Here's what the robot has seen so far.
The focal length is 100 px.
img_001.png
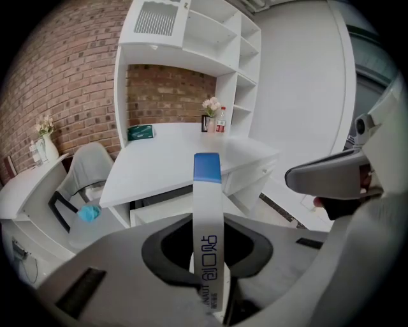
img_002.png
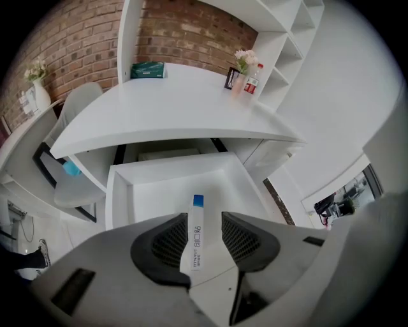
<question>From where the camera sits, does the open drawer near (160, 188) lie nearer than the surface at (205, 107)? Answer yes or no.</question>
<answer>No</answer>
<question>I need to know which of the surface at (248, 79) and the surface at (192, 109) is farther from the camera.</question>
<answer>surface at (248, 79)</answer>
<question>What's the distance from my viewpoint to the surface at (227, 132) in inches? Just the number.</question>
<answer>5.5</answer>
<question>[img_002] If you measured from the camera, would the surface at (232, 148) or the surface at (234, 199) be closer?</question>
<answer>surface at (234, 199)</answer>
